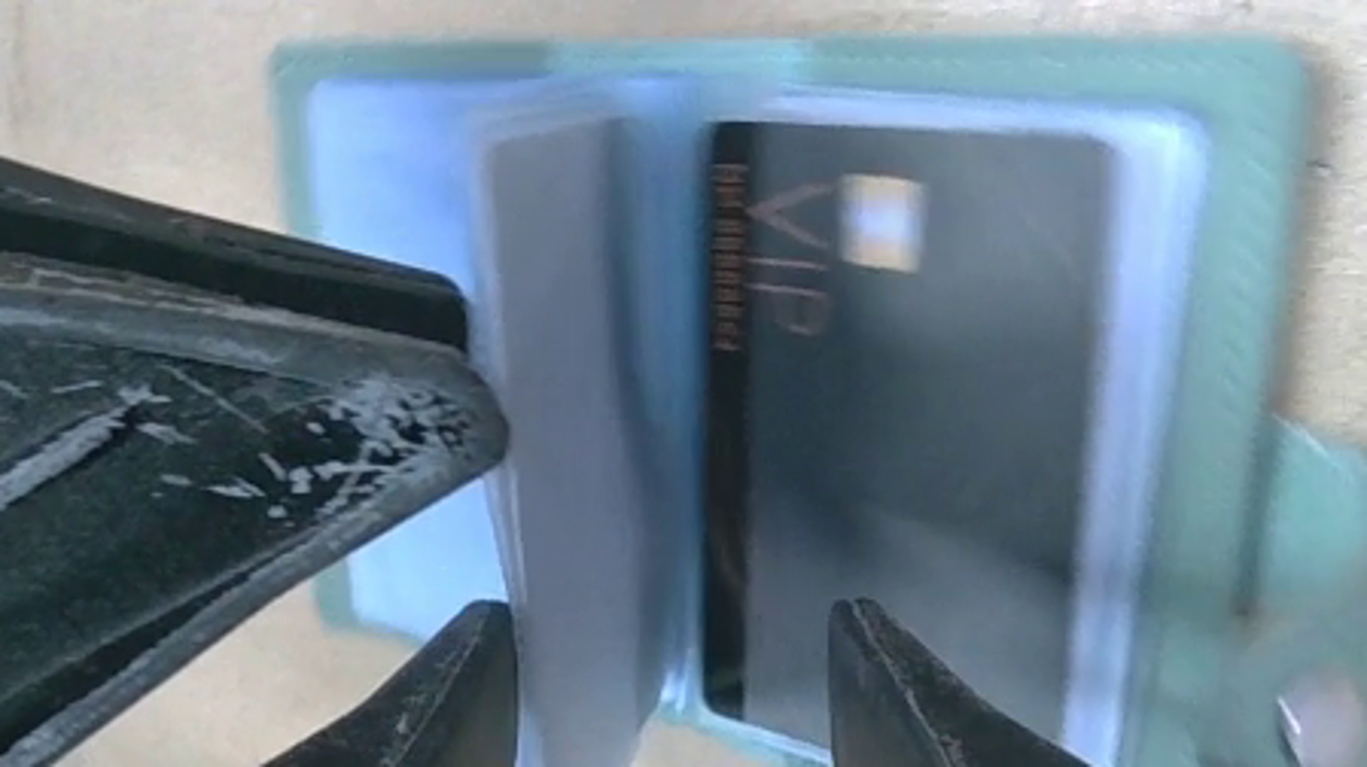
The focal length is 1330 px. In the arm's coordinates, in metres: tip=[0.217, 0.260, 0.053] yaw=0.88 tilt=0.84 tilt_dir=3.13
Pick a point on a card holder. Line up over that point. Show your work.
Card holder: pixel (583, 500)
Where the gripper would land: (836, 540)
Error right in the image ≈ -0.020 m
Error up in the image ≈ 0.009 m
Image right, in the arm's axes = (cos(yaw), sin(yaw)) = (cos(0.88), sin(0.88)) = (0.637, 0.771)
Image up, in the arm's axes = (-sin(yaw), cos(yaw)) = (-0.771, 0.637)
Move = error right · image right + error up · image up = -0.020 · (0.637, 0.771) + 0.009 · (-0.771, 0.637) = (-0.020, -0.010) m
Target = tip + move = (0.217, 0.260) + (-0.020, -0.010) = (0.197, 0.250) m
Length of the move = √((-0.020)² + (-0.010)²) = 0.022 m
Lined up already (within 0.02 m)? 0.022 ≥ 0.02, so no
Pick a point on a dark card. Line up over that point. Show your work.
Dark card: pixel (905, 241)
Where the gripper would land: (836, 540)
Error right in the image ≈ 0.008 m
Error up in the image ≈ 0.040 m
Image right, in the arm's axes = (cos(yaw), sin(yaw)) = (cos(0.88), sin(0.88)) = (0.637, 0.771)
Image up, in the arm's axes = (-sin(yaw), cos(yaw)) = (-0.771, 0.637)
Move = error right · image right + error up · image up = 0.008 · (0.637, 0.771) + 0.040 · (-0.771, 0.637) = (-0.026, 0.032) m
Target = tip + move = (0.217, 0.260) + (-0.026, 0.032) = (0.191, 0.292) m
Length of the move = √((-0.026)² + 0.032²) = 0.041 m
Lined up already (within 0.02 m)? 0.041 ≥ 0.02, so no
